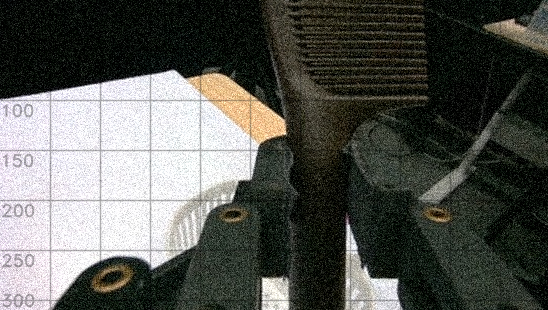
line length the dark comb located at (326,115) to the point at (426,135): 1788 mm.
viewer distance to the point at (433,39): 1418 mm.
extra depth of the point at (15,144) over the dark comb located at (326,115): 297 mm.
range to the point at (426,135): 1679 mm.
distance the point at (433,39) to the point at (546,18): 579 mm.
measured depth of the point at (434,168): 1589 mm.
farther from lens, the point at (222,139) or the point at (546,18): The point at (546,18).
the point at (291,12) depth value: 78 mm.
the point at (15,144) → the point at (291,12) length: 418 mm.
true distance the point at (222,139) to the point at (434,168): 1444 mm.
